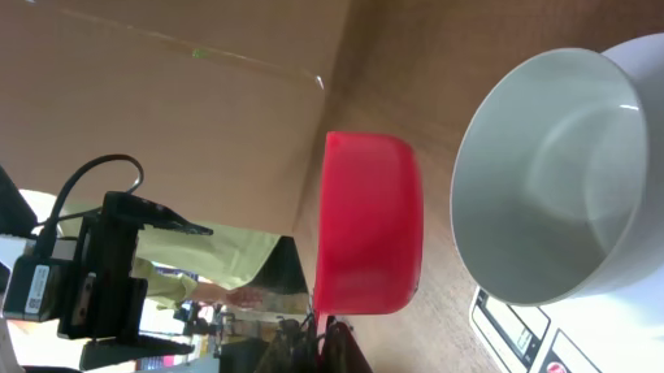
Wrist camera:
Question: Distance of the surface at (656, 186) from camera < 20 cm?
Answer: Yes.

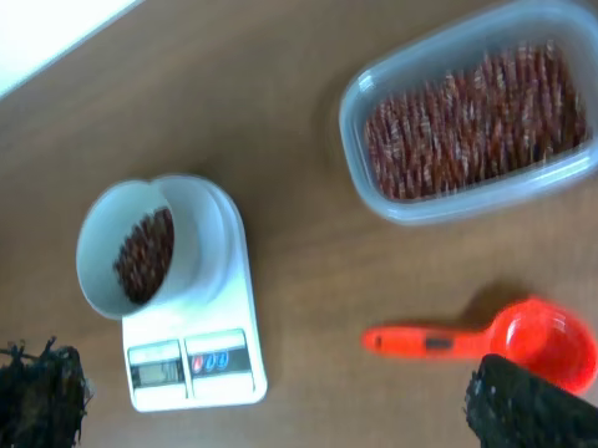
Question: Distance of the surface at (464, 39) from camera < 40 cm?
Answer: Yes.

